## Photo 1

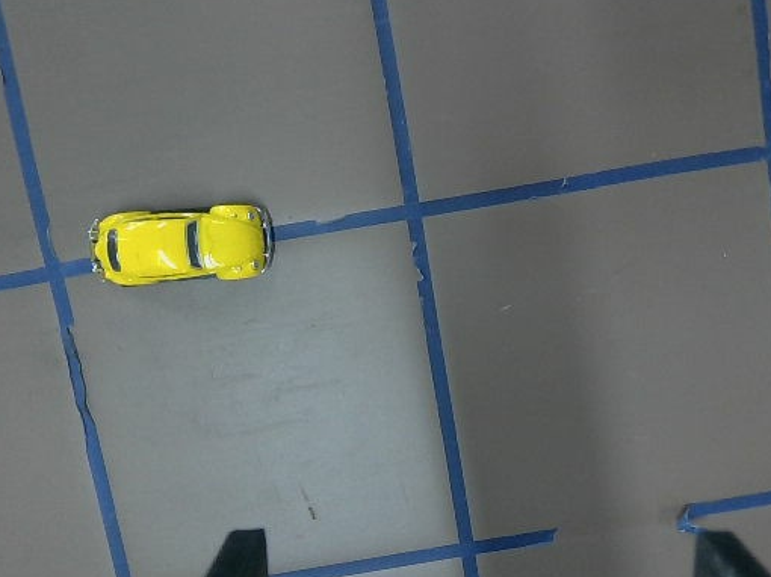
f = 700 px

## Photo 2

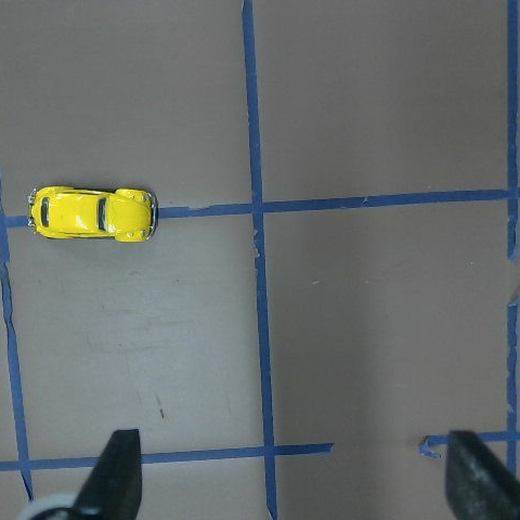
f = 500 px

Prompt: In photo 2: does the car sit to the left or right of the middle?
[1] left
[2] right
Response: [1]

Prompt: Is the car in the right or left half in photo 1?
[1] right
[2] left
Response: [2]

